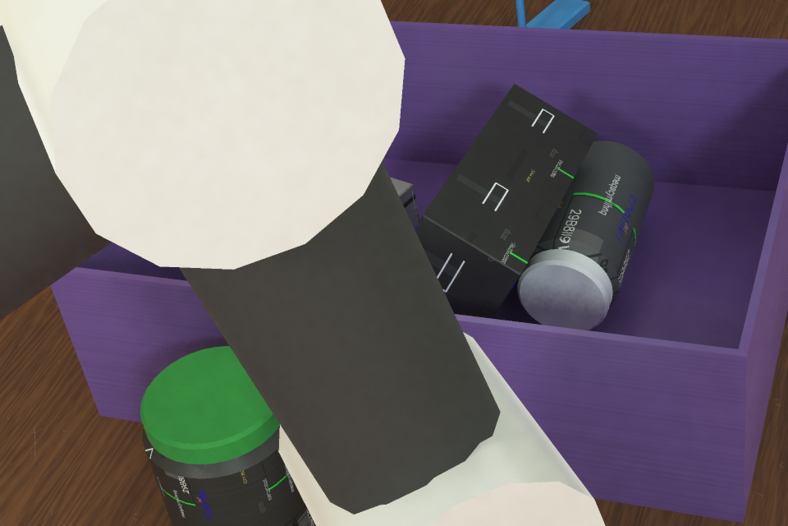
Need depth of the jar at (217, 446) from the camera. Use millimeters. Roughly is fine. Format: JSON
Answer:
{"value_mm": 698}
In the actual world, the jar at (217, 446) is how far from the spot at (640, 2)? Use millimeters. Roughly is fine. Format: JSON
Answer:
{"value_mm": 661}
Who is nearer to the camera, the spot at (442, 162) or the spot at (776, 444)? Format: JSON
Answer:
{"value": "spot at (776, 444)"}
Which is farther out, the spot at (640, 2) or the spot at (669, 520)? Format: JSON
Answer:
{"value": "spot at (640, 2)"}
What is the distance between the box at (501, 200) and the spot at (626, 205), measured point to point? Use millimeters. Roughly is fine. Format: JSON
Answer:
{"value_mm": 124}
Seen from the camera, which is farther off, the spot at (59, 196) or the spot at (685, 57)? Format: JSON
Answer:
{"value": "spot at (685, 57)"}
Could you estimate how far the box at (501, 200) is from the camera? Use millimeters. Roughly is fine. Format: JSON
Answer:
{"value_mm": 791}
